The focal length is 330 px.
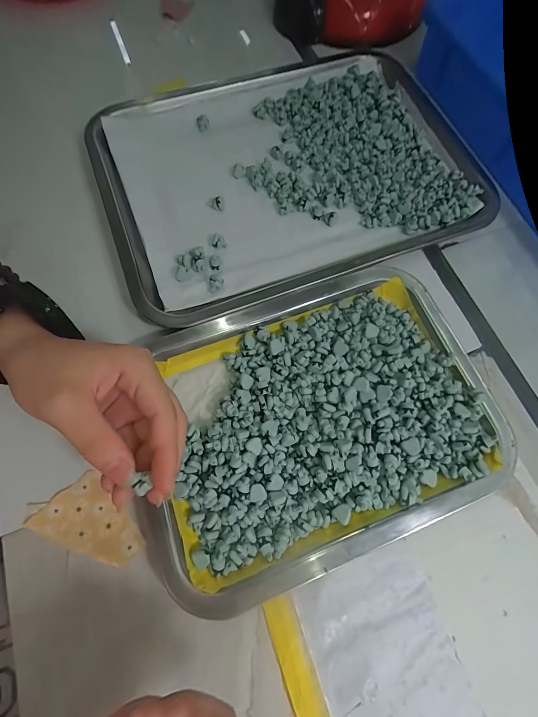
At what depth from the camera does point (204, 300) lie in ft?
0.905

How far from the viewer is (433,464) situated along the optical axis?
0.779 feet

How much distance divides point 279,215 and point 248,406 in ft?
0.626

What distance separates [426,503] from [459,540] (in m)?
0.039

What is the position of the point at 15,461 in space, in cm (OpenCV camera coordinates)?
(-29.9, 12.2, 38.3)

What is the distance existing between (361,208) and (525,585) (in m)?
0.328

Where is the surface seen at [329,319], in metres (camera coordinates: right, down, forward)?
(0.050, -0.032, 0.271)

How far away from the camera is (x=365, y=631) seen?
0.687 feet

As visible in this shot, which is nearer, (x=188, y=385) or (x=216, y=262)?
(x=188, y=385)

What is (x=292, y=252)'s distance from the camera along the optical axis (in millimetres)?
298

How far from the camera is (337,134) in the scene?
0.350 meters

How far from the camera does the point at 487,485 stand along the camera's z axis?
8.94 inches

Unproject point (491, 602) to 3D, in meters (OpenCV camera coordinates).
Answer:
(0.149, 0.163, 0.217)

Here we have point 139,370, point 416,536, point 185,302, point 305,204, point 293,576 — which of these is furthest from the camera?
point 305,204

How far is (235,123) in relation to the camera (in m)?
0.371

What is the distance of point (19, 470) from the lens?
38.8 cm

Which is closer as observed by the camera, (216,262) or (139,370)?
(139,370)

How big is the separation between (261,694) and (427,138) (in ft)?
1.654

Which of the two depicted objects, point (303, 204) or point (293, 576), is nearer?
point (293, 576)

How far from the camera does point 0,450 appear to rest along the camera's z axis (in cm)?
37.3

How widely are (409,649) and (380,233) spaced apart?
323mm

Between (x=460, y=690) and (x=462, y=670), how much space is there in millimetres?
10

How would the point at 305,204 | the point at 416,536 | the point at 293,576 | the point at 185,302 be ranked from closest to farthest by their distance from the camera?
the point at 293,576 < the point at 416,536 < the point at 185,302 < the point at 305,204
